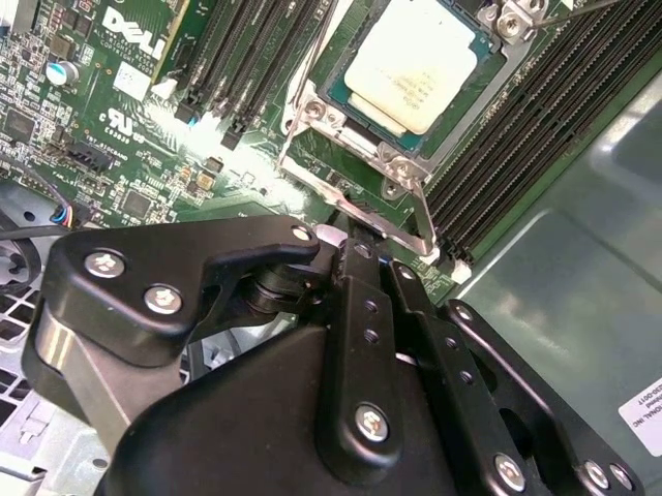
Find the distance between the green motherboard @ column 136, row 135 and the camera. Use meters.
0.187
Give me the range from the camera to point column 263, row 103. Use meters.
0.180
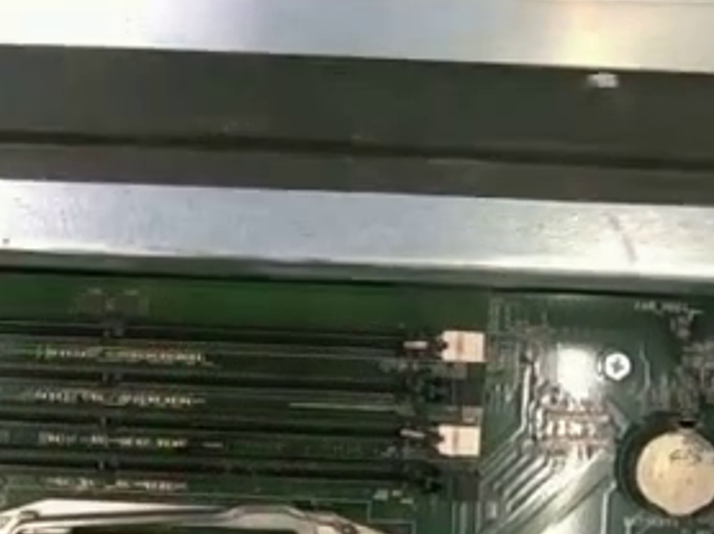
Find the distance between point column 435, row 165 and the camera. Use meters.
0.095
Give me the range from the camera to the motherboard @ column 214, row 473. Use meters.
0.237
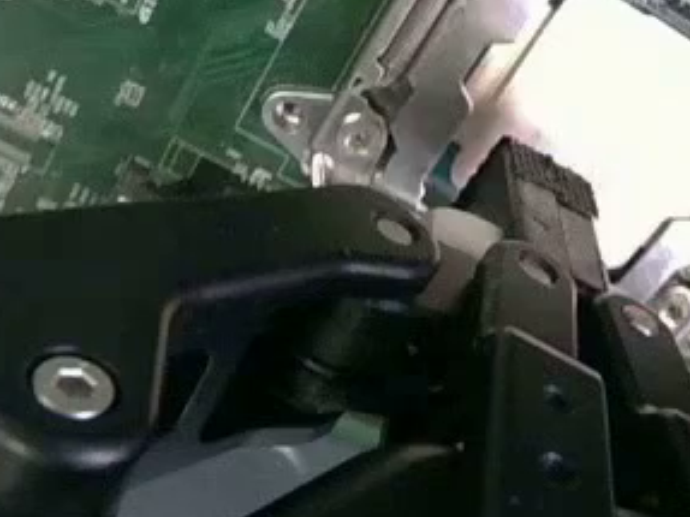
Find the distance between the cpu @ column 659, row 82 and the camera. Use meters.
0.156
Give me the range from the camera to point column 669, row 222. Use meters.
0.171
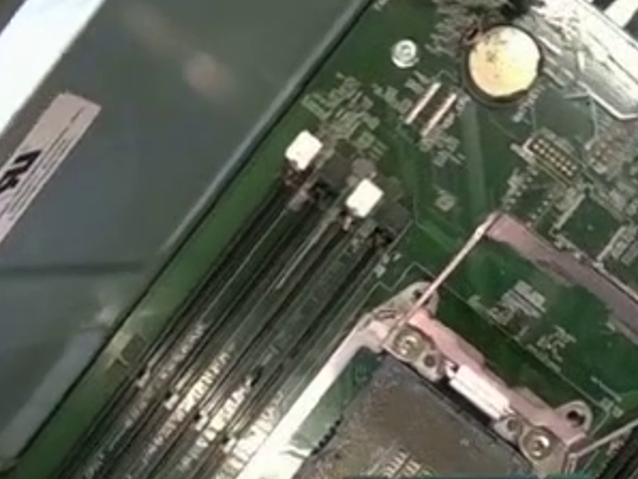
Find the distance between the open socket @ column 390, row 439 and the camera. Use meters.
0.239
Give me the range from the camera to point column 632, row 383. Use meters.
0.236
